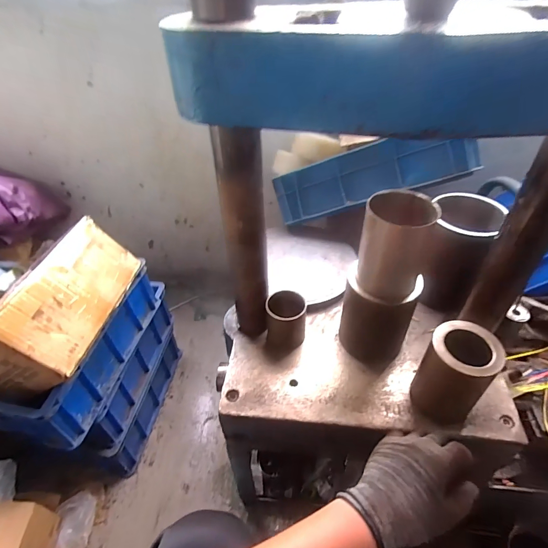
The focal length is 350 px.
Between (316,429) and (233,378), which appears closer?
(233,378)

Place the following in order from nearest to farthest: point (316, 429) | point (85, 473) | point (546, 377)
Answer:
point (546, 377) < point (316, 429) < point (85, 473)

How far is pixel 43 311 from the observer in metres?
0.574

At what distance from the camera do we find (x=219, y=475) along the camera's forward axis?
0.891m

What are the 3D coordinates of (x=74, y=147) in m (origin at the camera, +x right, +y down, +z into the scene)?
(-0.604, -0.383, 1.070)

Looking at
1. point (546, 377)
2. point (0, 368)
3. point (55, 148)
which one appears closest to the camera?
point (0, 368)

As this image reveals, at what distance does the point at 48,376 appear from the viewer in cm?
55.9

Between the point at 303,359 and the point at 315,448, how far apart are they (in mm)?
307

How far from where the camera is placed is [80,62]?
0.930 meters

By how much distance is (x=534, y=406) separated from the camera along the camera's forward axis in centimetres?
63.1

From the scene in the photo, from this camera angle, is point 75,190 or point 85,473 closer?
point 85,473

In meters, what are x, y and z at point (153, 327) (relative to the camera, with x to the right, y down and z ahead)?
(-0.324, 0.143, 0.946)

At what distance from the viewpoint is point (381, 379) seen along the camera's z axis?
585 mm

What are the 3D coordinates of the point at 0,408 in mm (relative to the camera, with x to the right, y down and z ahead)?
(-461, 226, 595)

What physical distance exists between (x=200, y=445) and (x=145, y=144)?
891 mm

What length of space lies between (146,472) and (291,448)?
40.3 cm

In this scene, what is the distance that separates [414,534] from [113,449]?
0.696 meters

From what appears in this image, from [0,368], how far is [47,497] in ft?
1.196

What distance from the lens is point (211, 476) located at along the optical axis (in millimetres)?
893

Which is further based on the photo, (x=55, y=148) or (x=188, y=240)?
(x=188, y=240)

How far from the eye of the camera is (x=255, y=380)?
59.2 centimetres

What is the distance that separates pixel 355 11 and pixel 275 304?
0.412 metres

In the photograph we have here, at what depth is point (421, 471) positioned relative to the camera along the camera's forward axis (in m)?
0.381
